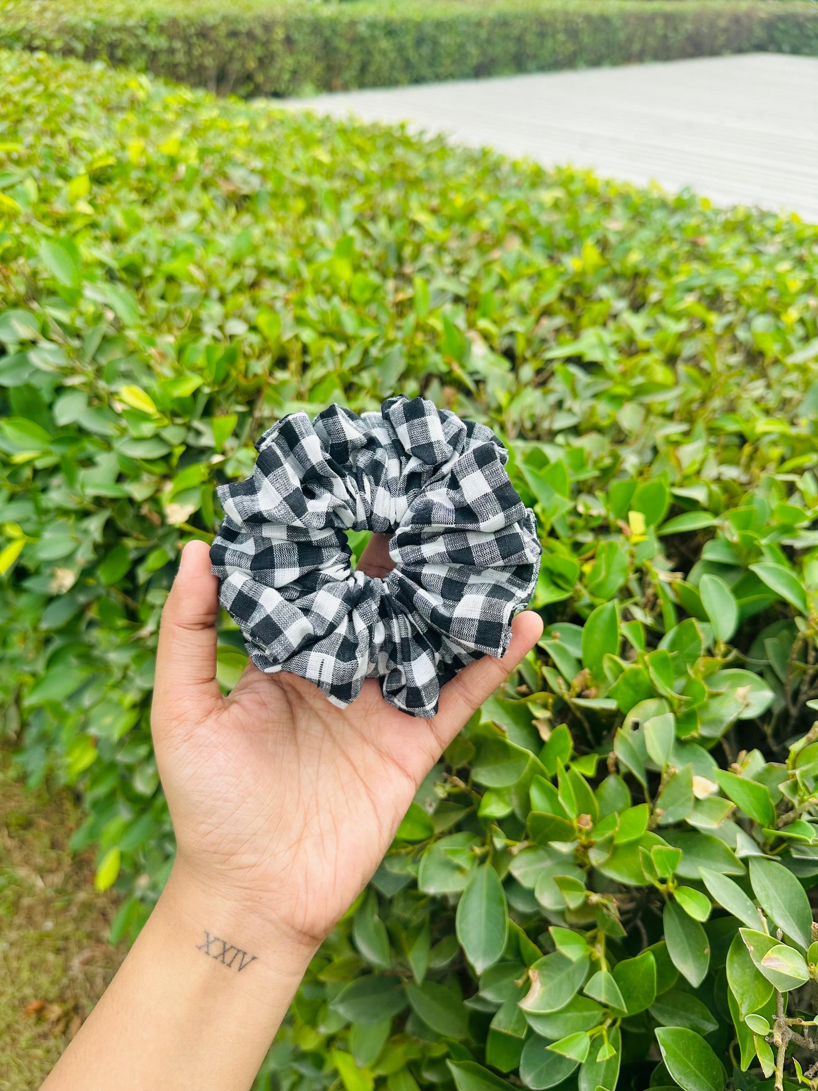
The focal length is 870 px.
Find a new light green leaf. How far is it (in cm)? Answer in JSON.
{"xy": [686, 942], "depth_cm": 45.0}
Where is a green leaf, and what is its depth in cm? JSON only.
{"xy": [482, 918], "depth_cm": 47.3}
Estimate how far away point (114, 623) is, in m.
0.674
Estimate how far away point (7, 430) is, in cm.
65.3
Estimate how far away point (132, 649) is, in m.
0.655
